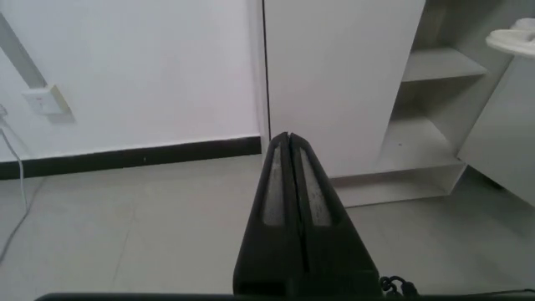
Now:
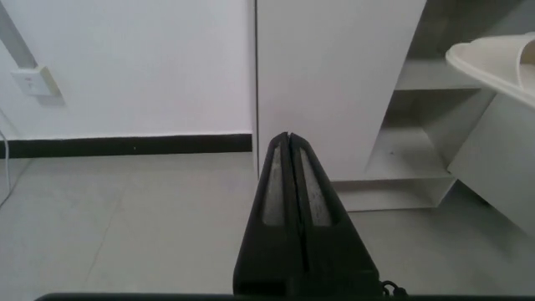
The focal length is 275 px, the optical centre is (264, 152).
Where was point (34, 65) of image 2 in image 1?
[44, 84]
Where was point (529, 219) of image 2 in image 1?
out of view
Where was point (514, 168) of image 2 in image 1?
[525, 150]
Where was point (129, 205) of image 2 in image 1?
[144, 215]
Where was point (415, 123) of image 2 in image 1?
[421, 113]
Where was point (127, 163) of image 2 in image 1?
[138, 174]
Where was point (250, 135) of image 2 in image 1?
[259, 138]
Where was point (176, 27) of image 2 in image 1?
[180, 36]
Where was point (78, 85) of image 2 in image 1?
[86, 101]
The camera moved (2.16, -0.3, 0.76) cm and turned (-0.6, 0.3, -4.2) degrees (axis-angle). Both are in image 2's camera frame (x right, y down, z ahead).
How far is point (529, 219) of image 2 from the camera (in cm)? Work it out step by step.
Match in image 1: out of view, so can't triangulate
Depth by eye ~ 49.0 cm
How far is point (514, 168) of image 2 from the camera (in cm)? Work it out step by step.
Match in image 1: (525, 150)
Lens distortion: small
Corrected for the turn = (525, 150) rotated by (0.6, -0.3, 4.2) degrees = (522, 166)
Parallax in x = 522 - 514 = 8 px, too small to triangulate
Depth by eye ~ 49.6 cm
